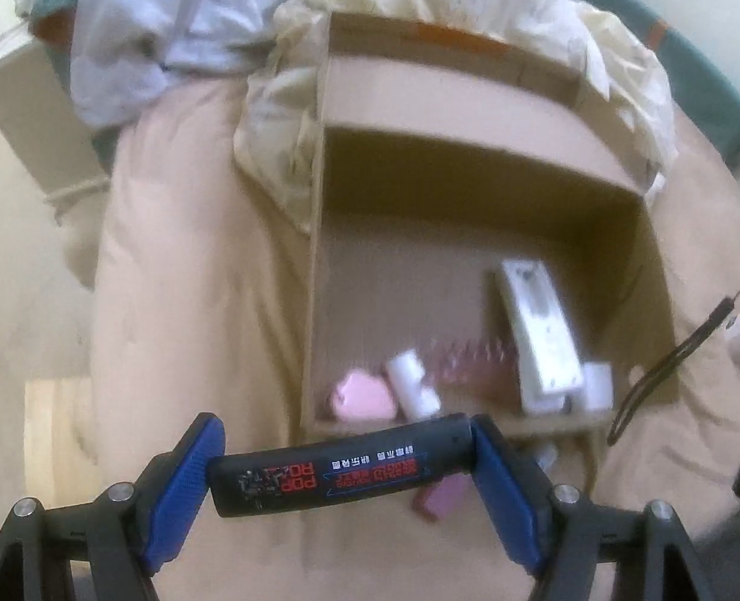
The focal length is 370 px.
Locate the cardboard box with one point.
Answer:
[315, 293]

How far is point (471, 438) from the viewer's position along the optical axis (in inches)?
3.83

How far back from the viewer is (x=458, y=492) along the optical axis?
0.24m

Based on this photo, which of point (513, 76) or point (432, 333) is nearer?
point (432, 333)

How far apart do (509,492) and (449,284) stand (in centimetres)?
24.3

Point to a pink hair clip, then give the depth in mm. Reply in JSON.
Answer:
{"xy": [467, 364], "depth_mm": 280}

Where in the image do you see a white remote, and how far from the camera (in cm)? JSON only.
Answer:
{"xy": [539, 342], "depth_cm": 26.3}

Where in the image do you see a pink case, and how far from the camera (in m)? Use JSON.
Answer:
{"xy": [362, 398], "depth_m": 0.243}

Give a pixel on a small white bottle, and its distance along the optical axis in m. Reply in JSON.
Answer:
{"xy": [545, 455], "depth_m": 0.248}

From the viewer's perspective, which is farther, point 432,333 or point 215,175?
point 215,175

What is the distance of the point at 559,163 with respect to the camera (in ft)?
0.78

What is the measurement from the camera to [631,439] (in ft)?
0.91

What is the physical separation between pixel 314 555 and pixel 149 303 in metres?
0.23

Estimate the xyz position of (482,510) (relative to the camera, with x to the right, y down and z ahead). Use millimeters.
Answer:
(88, 157, 237)

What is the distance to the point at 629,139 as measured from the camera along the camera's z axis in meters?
0.27

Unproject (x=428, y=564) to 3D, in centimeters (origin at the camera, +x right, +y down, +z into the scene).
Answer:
(4.7, 19.0, 21.5)

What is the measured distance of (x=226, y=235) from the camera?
0.989ft

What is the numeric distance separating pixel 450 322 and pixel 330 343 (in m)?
0.10

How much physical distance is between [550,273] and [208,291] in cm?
30.9

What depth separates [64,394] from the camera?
0.48 metres

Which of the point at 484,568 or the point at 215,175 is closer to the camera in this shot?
the point at 484,568

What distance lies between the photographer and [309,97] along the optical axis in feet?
1.01
